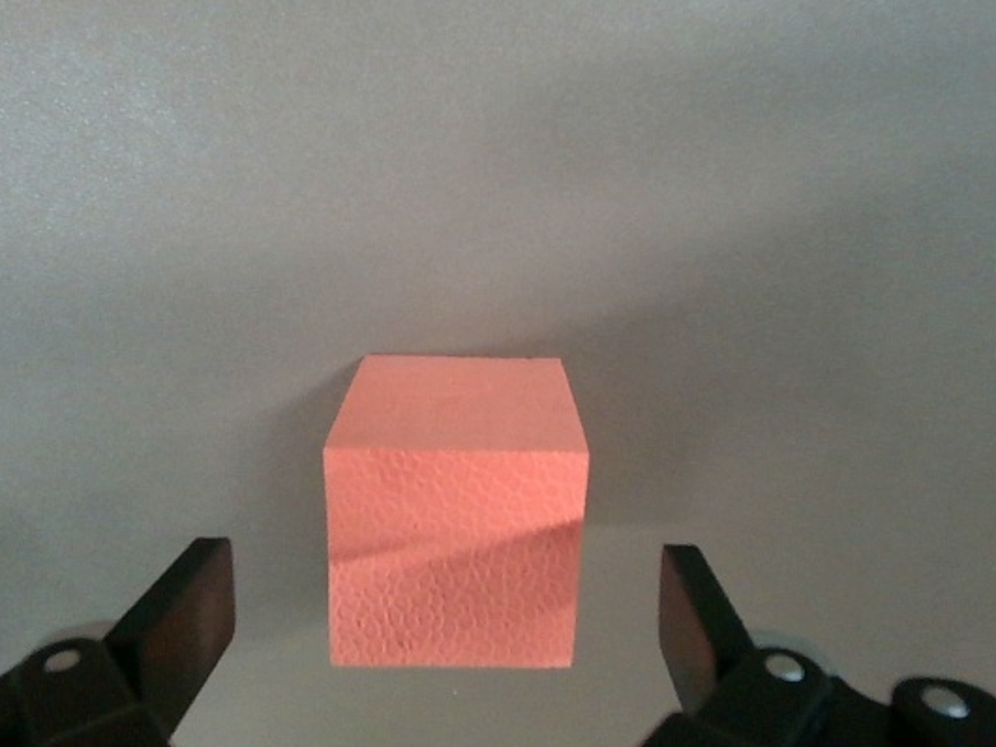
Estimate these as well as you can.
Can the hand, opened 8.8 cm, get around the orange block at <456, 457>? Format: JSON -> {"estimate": true}
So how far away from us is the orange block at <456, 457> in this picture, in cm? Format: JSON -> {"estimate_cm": 16}
